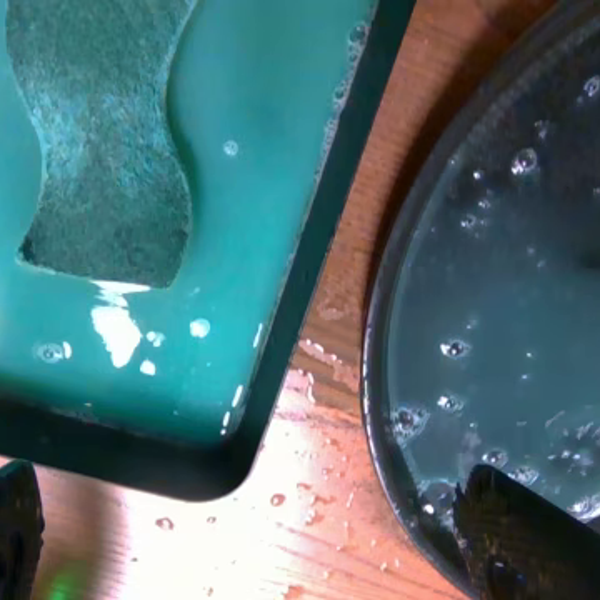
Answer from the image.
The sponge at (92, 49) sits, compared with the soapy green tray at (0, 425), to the right in the photo.
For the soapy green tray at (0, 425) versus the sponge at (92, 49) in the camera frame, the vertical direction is down.
